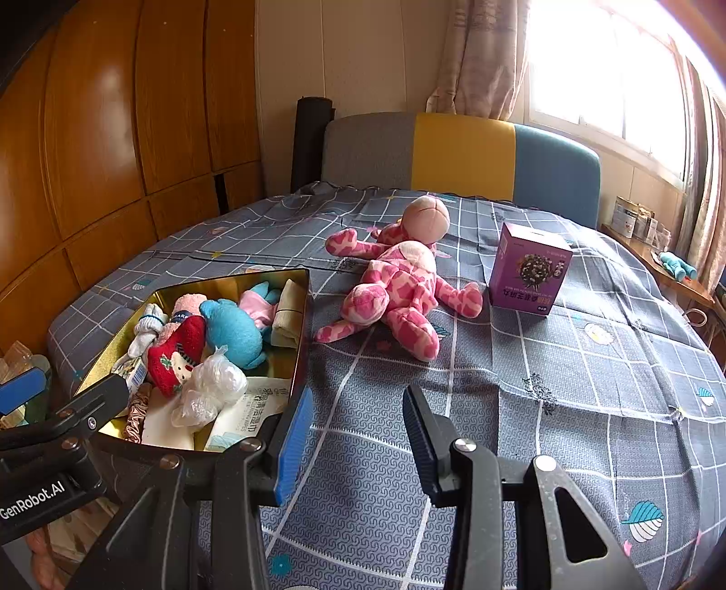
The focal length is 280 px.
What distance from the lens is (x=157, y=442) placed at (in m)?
0.191

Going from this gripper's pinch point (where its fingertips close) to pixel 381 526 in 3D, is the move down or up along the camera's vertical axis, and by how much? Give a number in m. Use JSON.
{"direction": "down", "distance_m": 0.115}

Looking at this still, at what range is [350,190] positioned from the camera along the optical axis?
3.084ft

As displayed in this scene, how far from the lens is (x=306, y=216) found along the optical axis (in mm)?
742

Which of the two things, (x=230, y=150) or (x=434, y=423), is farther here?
(x=230, y=150)

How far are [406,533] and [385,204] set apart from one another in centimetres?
77.8

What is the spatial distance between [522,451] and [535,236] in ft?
0.925

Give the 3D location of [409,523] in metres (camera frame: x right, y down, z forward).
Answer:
(0.039, 0.151, 0.160)

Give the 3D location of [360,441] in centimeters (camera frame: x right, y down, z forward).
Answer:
(0.3, 10.6, 22.0)

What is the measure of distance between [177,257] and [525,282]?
0.768 metres

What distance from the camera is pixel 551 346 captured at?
0.311 metres

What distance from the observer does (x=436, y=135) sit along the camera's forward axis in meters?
0.825

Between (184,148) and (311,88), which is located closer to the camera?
(184,148)

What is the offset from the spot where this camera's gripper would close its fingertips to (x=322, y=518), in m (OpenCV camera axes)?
(-0.026, 0.114, 0.038)

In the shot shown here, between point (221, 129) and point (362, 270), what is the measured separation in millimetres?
1157

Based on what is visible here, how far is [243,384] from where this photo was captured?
227mm

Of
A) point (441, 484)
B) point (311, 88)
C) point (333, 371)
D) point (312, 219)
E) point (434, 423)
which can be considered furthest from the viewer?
point (311, 88)

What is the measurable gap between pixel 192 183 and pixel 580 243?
4.542 ft

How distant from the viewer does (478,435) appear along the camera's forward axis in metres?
0.219

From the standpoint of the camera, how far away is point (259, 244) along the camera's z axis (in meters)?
0.610

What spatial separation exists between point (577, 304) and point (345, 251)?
423 mm

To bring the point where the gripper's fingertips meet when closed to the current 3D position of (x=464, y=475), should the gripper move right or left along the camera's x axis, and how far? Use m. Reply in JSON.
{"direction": "right", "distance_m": 0.030}

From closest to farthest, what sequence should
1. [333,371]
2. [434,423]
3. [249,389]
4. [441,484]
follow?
[441,484], [434,423], [249,389], [333,371]

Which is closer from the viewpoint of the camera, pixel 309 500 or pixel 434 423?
pixel 434 423

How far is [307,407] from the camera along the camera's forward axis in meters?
0.110

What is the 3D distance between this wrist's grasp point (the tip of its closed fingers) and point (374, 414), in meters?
0.127

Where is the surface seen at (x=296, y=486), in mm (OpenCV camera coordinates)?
(-48, 136, 191)
